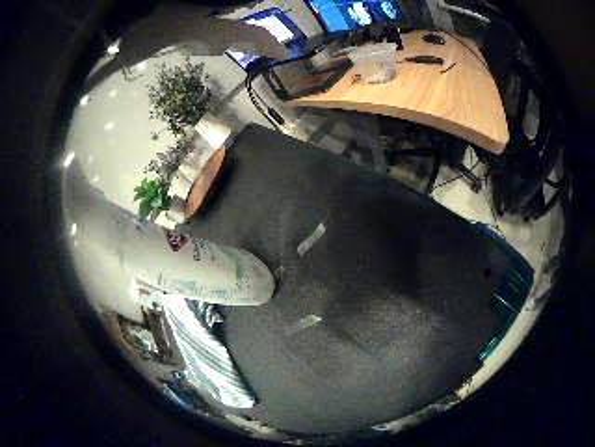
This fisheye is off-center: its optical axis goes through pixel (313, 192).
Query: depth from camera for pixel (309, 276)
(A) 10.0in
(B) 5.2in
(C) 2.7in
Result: (B) 5.2in
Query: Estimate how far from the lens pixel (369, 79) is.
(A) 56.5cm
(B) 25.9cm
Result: (B) 25.9cm
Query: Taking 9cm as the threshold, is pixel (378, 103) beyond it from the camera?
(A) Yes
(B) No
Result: (A) Yes
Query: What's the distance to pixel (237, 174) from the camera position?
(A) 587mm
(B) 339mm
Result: (B) 339mm
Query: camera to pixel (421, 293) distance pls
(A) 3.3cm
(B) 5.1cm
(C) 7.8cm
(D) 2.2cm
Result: (C) 7.8cm
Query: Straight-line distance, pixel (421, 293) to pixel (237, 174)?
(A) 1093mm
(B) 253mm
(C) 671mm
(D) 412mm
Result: (D) 412mm
